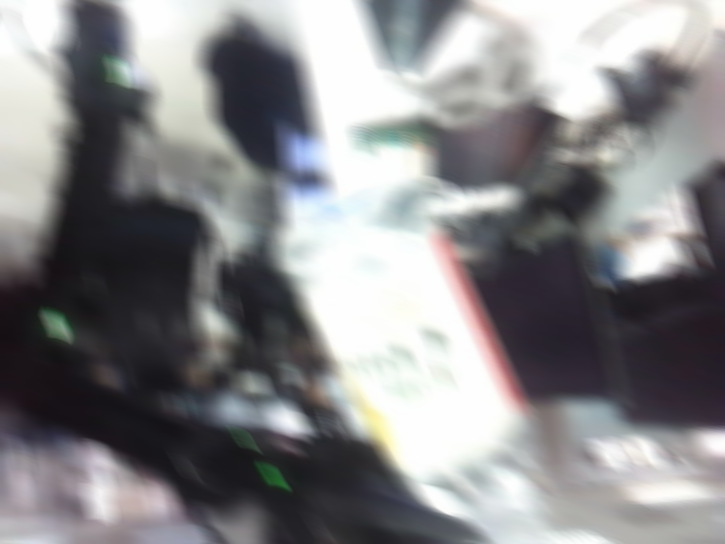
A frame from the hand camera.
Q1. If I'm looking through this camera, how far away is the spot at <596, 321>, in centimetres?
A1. 107.6 centimeters

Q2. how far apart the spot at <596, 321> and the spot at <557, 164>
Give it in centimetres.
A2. 33.4 centimeters

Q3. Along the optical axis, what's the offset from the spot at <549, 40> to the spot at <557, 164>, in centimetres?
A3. 36.0 centimeters

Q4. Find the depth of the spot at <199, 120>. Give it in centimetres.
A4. 240.2 centimeters

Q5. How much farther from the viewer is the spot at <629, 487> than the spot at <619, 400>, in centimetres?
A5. 428.9 centimeters

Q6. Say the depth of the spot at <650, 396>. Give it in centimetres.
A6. 119.5 centimeters

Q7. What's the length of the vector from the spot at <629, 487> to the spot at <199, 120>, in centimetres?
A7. 547.9 centimeters

